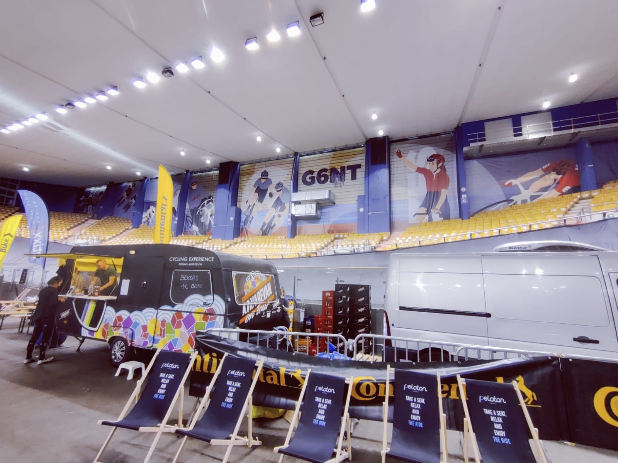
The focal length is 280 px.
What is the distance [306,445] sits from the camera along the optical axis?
2.49 metres

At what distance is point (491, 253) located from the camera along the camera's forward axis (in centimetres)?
418

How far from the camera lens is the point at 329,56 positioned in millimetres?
8406

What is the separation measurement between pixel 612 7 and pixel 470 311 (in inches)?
329

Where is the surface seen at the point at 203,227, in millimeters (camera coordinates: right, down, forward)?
(-6706, -234, 17609)

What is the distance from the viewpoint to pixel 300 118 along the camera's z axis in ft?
39.0

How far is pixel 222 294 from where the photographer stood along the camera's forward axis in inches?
188

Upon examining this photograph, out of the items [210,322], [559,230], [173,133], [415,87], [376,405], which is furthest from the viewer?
[173,133]

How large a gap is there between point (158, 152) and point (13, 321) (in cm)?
982

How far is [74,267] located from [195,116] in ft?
26.3

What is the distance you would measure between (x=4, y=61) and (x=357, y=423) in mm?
14118

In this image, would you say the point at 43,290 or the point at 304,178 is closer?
the point at 43,290

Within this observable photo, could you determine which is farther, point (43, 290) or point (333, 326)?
point (333, 326)

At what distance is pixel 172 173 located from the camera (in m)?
19.0

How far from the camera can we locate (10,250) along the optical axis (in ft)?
53.7

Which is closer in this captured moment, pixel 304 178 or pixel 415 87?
pixel 415 87

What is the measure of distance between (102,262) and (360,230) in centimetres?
1002

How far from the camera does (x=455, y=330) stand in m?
3.98

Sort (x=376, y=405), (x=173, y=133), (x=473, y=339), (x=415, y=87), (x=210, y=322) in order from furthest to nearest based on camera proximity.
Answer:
(x=173, y=133), (x=415, y=87), (x=210, y=322), (x=473, y=339), (x=376, y=405)

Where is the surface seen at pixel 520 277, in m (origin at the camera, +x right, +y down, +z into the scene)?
(2.94, 0.64, 3.84)

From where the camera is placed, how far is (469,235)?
876 centimetres

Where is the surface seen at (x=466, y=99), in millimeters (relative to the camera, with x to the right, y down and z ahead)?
(5785, -4836, 10133)

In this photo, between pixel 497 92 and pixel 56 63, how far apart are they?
14830 mm
